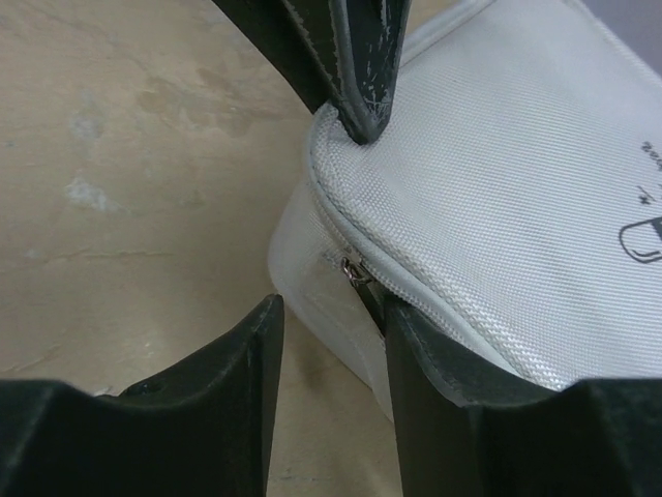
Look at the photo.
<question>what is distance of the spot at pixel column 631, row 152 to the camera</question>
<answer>~7.5 in</answer>
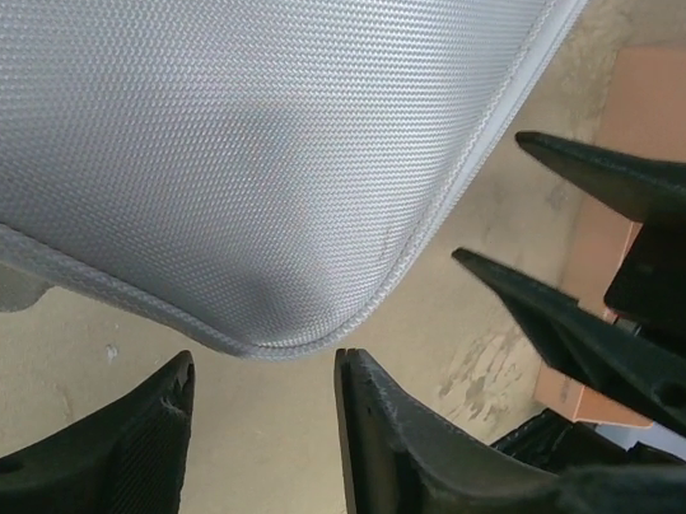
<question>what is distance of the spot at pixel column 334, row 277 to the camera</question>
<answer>~6.2 in</answer>
